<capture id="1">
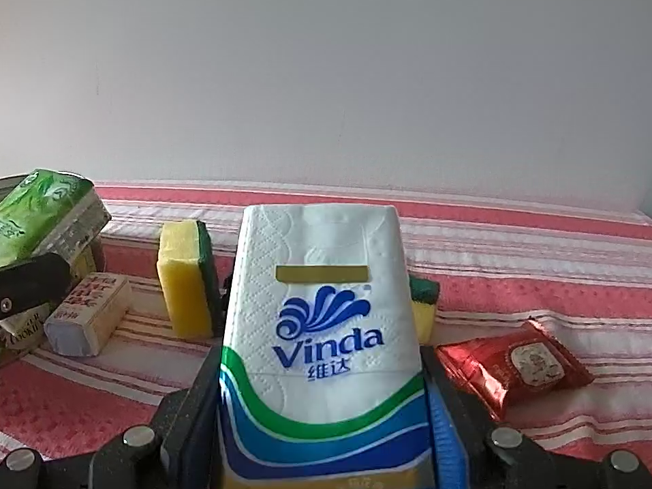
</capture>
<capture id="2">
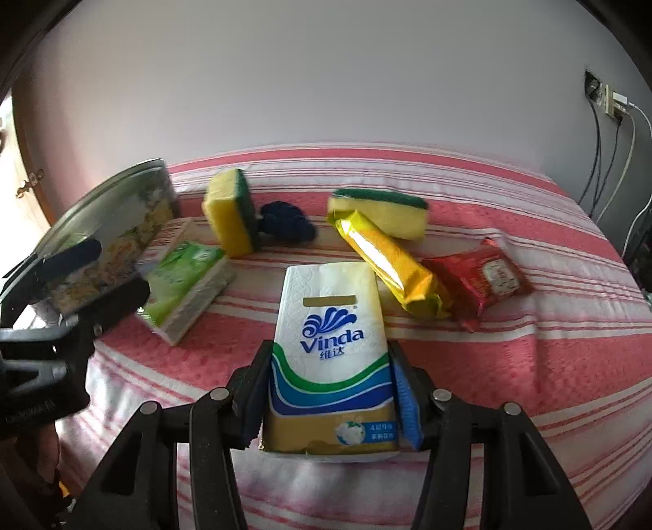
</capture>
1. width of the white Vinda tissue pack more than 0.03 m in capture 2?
yes
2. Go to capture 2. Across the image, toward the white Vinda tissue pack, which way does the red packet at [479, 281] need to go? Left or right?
left
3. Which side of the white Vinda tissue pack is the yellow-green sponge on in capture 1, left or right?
left
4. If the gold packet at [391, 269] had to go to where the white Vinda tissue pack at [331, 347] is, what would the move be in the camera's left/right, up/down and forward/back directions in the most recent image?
0.032 m left, 0.034 m down, 0.022 m back
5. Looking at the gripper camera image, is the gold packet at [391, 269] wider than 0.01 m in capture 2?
yes
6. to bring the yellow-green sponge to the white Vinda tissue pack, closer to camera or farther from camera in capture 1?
closer
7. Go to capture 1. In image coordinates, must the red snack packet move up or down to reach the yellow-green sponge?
up
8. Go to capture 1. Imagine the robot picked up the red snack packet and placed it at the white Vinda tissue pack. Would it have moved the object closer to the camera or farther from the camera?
closer
